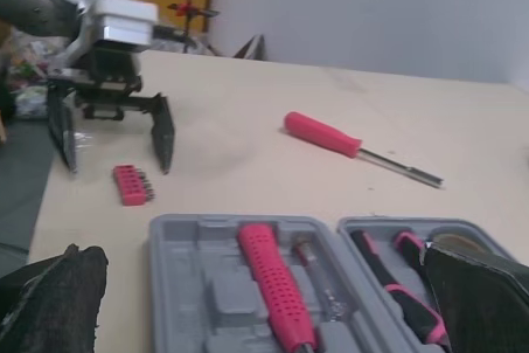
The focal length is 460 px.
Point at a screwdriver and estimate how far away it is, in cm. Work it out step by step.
Location: (306, 127)
Edges: (285, 120), (441, 182)
Size in pixels = √((441 − 285)² + (182 − 120)²) = 168 px
Physical size ≈ 16.9 cm
Depth = focal length × physical size / size in pixels = 460 × 16.9 / 168 = 46.3 cm
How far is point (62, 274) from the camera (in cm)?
7.8
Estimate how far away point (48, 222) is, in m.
0.311
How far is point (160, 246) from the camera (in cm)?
27.5
